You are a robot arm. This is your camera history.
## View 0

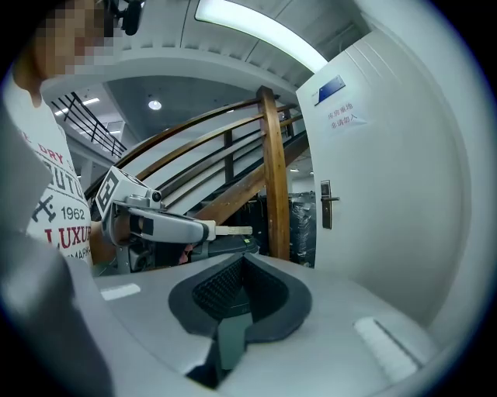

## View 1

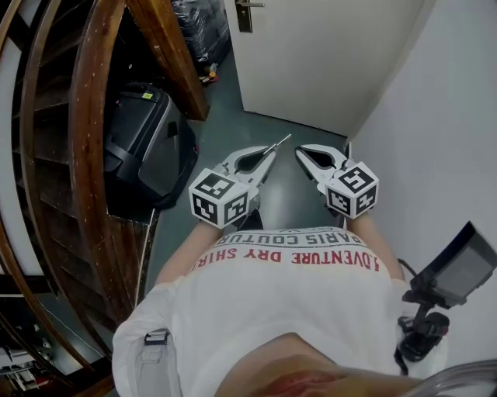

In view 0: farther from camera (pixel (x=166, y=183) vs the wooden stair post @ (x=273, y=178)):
Pixel (x=166, y=183)
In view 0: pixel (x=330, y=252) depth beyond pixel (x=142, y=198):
56.0 centimetres
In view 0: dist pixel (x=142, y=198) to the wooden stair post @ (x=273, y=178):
103.8 centimetres
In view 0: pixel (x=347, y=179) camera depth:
60.3 centimetres
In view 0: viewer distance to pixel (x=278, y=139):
112.3 centimetres
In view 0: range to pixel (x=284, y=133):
341.2 centimetres
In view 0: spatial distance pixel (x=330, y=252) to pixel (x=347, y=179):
52.8 centimetres
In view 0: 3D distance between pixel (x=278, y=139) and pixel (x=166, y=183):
196.9 centimetres
